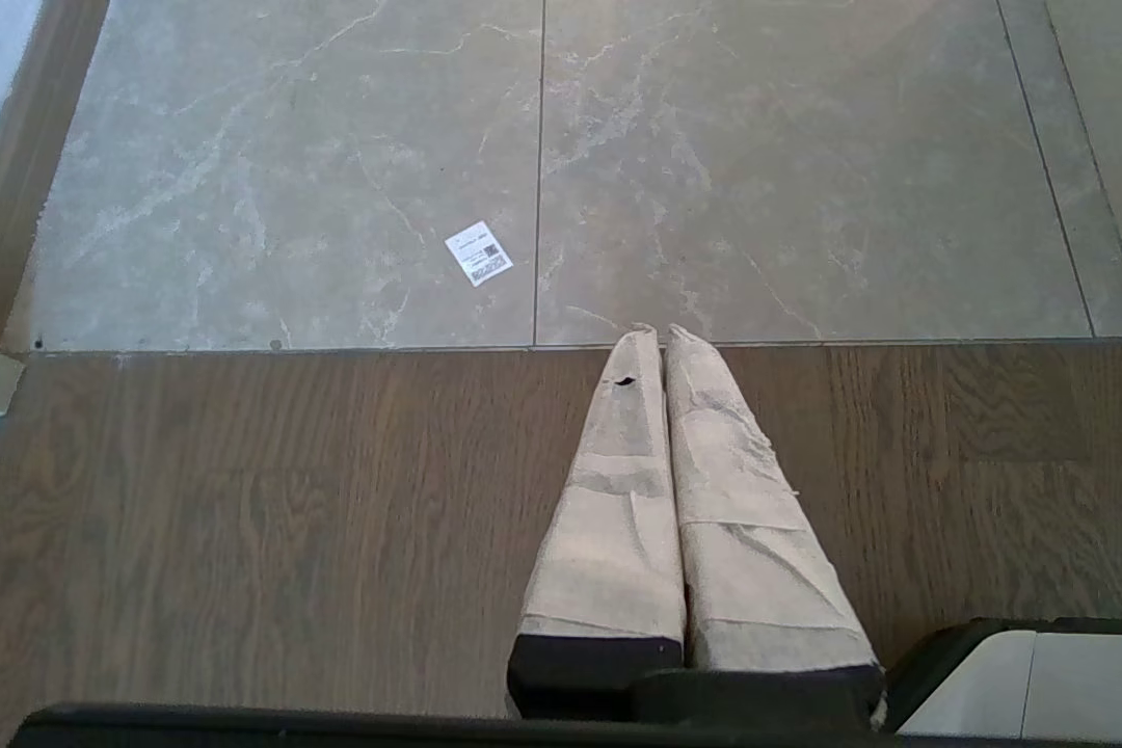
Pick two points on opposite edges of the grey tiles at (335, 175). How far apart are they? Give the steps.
True span: about 59.3 cm
Edge pixels: (55, 175), (534, 175)
Span in the image = 534 - 55 = 479 px
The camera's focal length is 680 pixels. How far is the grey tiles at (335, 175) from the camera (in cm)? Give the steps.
Depth = focal length * true span / span in the image = 680 * 59.3 / 479 = 84.2 cm
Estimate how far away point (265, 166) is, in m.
0.836
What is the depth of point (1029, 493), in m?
0.684
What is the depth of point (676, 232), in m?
0.795
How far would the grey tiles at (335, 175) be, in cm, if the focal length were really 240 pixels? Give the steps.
Depth = focal length * true span / span in the image = 240 * 59.3 / 479 = 29.7 cm
